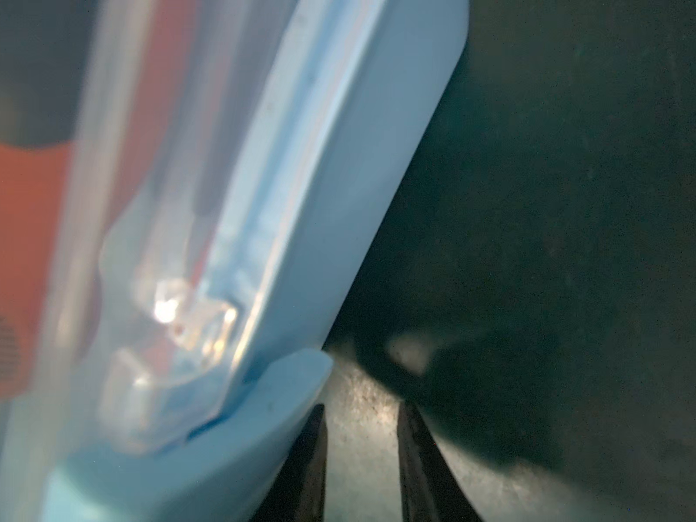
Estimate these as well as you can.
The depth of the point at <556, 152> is 3.4 in.
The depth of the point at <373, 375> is 4.5 in.
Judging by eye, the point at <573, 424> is 3.6 in from the camera.
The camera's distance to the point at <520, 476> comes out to 3.8 in.
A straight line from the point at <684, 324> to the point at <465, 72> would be 3.6 in long.
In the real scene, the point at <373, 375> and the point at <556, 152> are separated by 3.7 in, point to point.
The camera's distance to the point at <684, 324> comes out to 3.1 in.
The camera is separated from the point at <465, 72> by 3.7 in.
